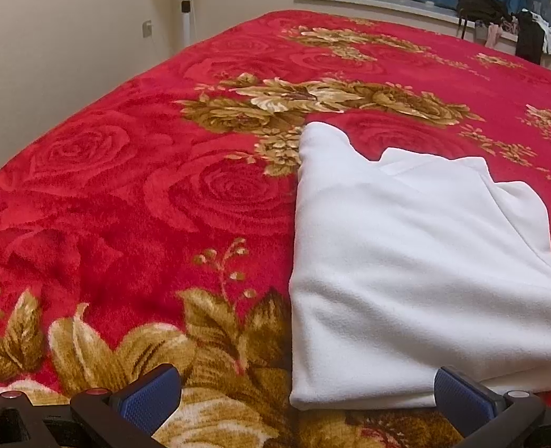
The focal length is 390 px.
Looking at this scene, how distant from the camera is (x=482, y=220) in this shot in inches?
11.57

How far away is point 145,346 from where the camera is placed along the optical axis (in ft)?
0.851

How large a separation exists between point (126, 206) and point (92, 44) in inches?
65.07

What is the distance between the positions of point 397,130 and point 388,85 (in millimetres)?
228

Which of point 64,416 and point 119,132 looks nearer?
point 64,416

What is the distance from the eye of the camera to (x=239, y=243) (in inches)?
13.23

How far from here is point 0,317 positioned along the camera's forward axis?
26.6 centimetres

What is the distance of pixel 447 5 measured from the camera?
217.0cm

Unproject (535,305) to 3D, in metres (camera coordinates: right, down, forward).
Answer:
(0.171, 0.050, 0.215)

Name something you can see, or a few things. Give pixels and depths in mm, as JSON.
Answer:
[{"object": "bed", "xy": [84, 196], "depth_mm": 391}, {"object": "white garment", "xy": [404, 269], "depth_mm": 241}]

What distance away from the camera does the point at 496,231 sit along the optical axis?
0.282 m

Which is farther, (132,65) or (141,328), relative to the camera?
(132,65)

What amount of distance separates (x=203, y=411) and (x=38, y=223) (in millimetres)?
265

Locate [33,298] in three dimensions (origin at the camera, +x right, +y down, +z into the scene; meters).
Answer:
(-0.206, 0.055, 0.283)

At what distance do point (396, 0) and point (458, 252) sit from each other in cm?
235.7

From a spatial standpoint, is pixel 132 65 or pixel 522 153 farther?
pixel 132 65

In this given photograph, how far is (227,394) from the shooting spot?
234 mm

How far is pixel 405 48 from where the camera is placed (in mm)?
1078
